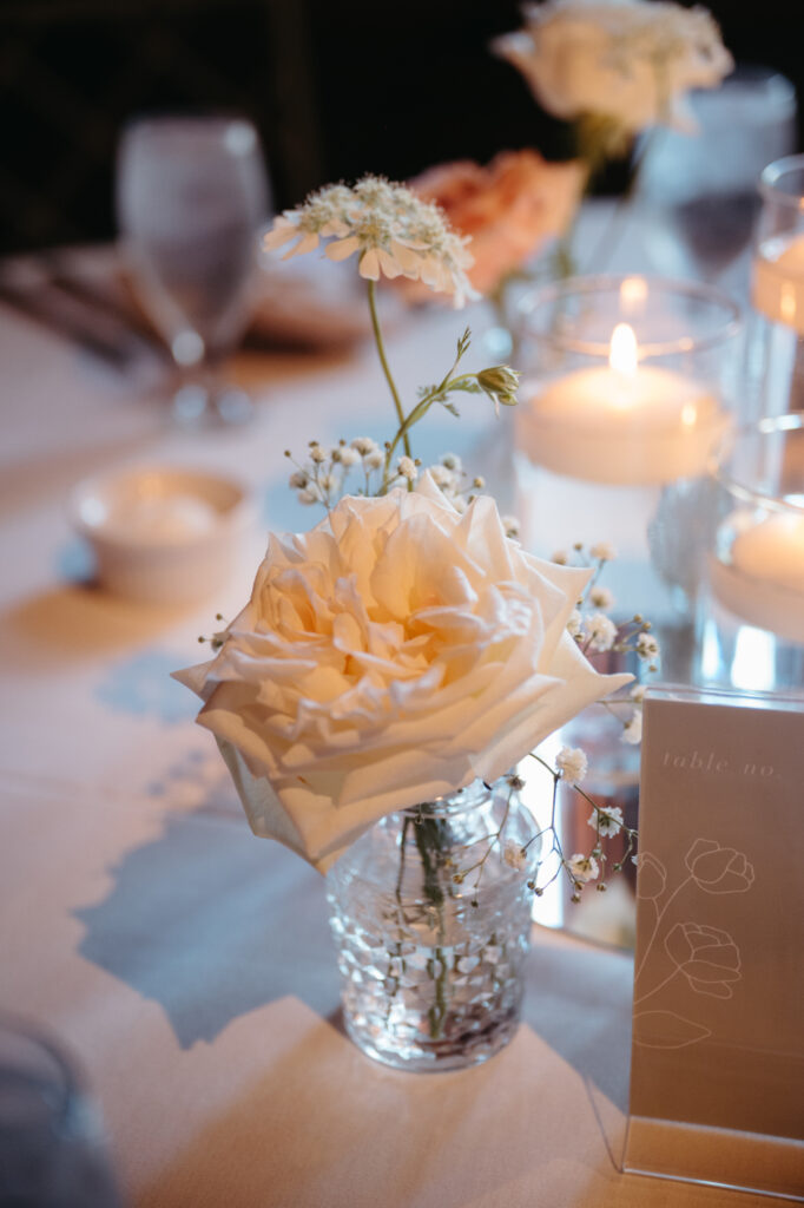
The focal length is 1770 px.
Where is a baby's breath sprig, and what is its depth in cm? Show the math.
Location: (610, 634)
Edges: (579, 542), (641, 737)
Apparent span = sqrt((641 - 579)^2 + (737 - 542)^2) = 205 px
True span ≈ 6.2 cm
Depth = focal length * true span / apparent span = 1770 * 6.2 / 205 = 53.5 cm
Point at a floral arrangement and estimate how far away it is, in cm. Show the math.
Location: (404, 602)
Edges: (395, 186), (457, 877)
Apparent span = sqrt((457 - 395)^2 + (877 - 186)^2) = 694 px
True span ≈ 18.5 cm
Depth = focal length * true span / apparent span = 1770 * 18.5 / 694 = 47.2 cm
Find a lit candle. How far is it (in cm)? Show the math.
Location: (621, 421)
Edges: (518, 421), (725, 421)
Apparent span = 725 - 518 = 207 px
True span ≈ 8.0 cm
Depth = focal length * true span / apparent span = 1770 * 8.0 / 207 = 68.4 cm
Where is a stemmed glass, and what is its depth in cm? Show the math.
Location: (195, 244)
Edges: (185, 118), (206, 415)
Apparent span = sqrt((206 - 185)^2 + (415 - 118)^2) = 298 px
True span ≈ 15.4 cm
Depth = focal length * true span / apparent span = 1770 * 15.4 / 298 = 91.5 cm
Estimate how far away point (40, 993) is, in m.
0.59
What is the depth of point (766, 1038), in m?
0.51
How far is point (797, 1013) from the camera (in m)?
0.51
